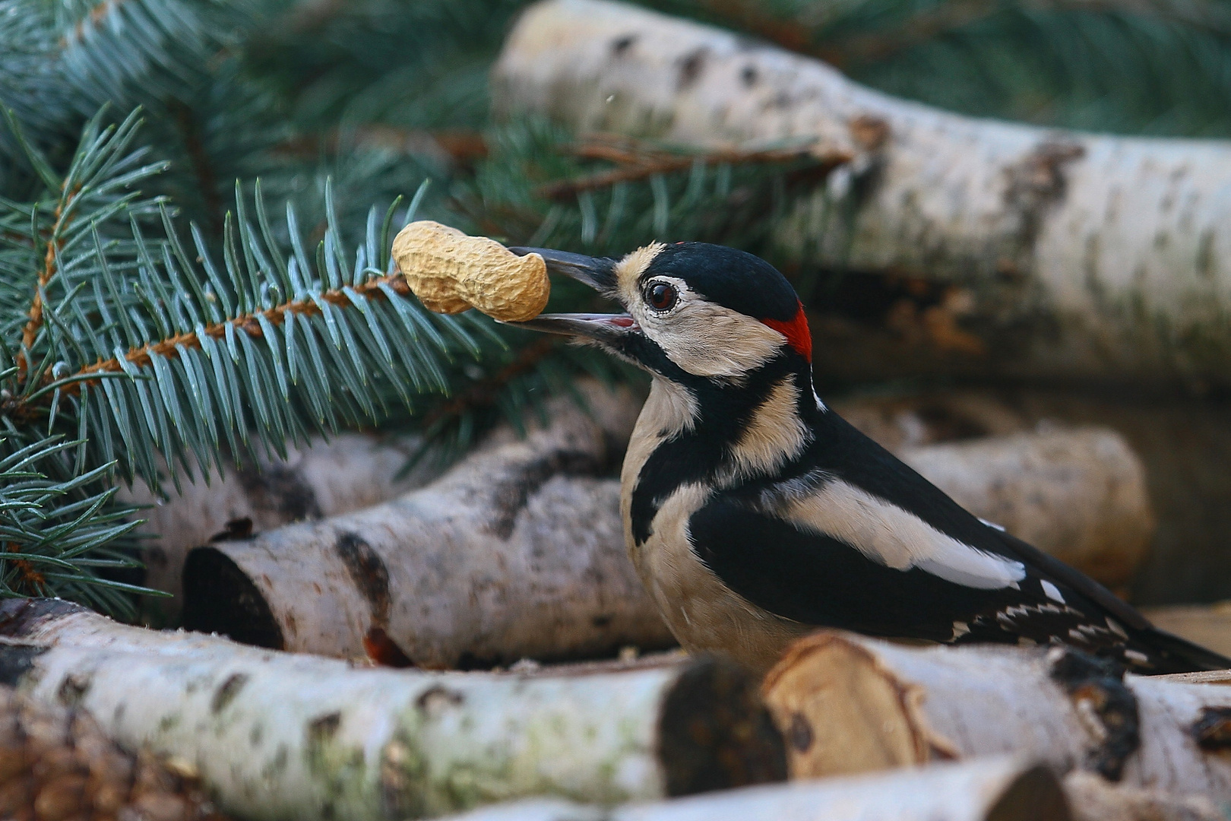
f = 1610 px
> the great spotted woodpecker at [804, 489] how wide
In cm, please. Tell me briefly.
5.9 cm wide.
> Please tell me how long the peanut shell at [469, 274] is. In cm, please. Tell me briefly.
It comes to about 3.0 cm.
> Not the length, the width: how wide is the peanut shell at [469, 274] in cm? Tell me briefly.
Just about 1.5 cm.
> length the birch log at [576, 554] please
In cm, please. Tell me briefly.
close to 22.4 cm
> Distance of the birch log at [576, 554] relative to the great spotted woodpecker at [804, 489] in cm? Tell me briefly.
roughly 6.4 cm
